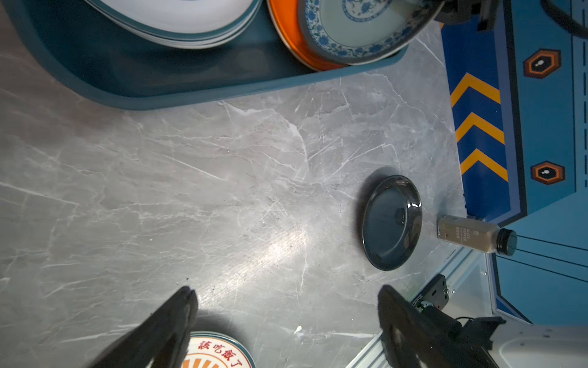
Compute the x-y correction (gripper frame, no approach) needed to point the gripper at the orange plate at pixel (286,33).

0.4 centimeters to the right; 12.1 centimeters up

How much reach is still needed along the approach axis to get level with the orange plate at pixel (286,33)?

about 21.1 centimeters

